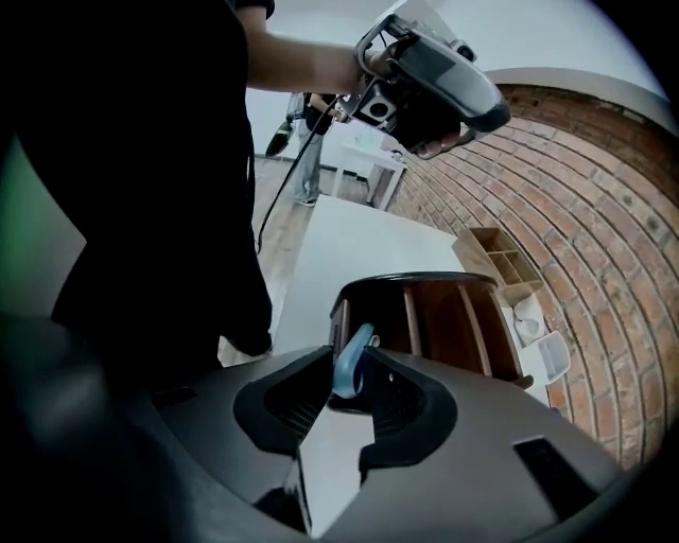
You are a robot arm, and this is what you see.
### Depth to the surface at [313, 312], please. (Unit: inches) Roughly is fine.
7 in

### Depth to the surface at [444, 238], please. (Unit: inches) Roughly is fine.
16 in

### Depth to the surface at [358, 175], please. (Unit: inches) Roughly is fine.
91 in

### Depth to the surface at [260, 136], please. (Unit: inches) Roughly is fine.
78 in

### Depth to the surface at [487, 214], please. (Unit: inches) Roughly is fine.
18 in

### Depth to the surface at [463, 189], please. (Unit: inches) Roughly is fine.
23 in

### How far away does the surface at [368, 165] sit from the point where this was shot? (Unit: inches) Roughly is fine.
86 in

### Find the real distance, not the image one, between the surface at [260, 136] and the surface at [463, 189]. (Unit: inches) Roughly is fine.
117 in

